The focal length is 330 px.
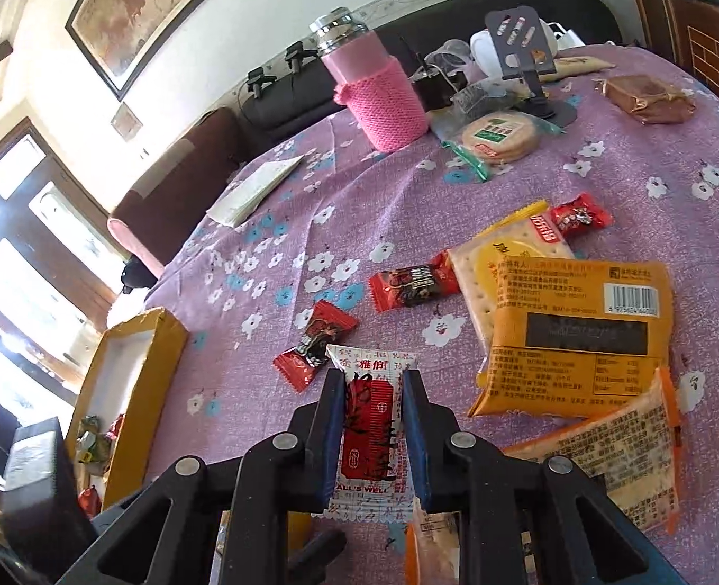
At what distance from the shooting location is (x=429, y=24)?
0.974 meters

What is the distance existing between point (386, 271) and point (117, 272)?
352.2cm

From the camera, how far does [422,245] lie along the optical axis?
0.243 meters

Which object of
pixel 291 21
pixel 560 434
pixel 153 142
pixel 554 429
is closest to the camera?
pixel 560 434

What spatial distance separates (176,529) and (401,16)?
1686 millimetres

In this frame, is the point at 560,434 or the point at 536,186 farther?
the point at 536,186

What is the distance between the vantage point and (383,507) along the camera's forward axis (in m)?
0.096

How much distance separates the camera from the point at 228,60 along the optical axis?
1393 millimetres

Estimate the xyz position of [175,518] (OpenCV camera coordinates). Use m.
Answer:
(-0.040, 0.048, 0.049)

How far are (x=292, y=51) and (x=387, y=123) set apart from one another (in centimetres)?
140.0

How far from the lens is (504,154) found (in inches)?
9.56

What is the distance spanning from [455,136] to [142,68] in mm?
2322

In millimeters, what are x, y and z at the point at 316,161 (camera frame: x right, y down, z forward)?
(-68, -205, 481)

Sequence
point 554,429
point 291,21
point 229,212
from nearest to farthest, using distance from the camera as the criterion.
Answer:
point 554,429
point 229,212
point 291,21

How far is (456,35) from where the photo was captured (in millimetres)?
956

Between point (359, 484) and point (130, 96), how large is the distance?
2671mm

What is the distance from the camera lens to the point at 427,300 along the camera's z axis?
20.7 centimetres

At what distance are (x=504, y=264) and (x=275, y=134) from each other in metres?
1.606

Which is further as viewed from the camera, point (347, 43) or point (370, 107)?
point (370, 107)

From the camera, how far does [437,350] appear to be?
0.601 feet

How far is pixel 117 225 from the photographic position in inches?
44.20

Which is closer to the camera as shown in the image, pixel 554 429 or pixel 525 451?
pixel 525 451

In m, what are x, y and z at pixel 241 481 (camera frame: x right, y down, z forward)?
(-0.028, 0.043, 0.062)
